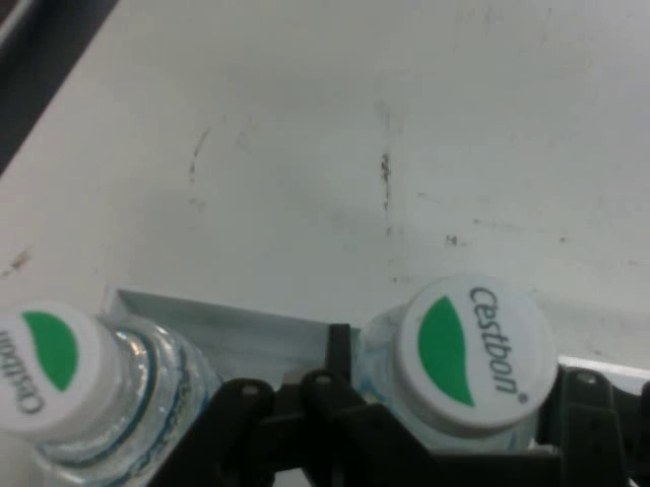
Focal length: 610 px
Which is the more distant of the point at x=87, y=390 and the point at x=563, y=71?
the point at x=563, y=71
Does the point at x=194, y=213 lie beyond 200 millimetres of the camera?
yes
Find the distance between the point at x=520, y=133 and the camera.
386 millimetres
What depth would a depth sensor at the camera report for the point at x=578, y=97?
396 millimetres
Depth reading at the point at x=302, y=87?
401 millimetres
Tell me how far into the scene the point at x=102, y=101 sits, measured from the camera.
398 millimetres
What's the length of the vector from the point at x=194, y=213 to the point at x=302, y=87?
111 millimetres
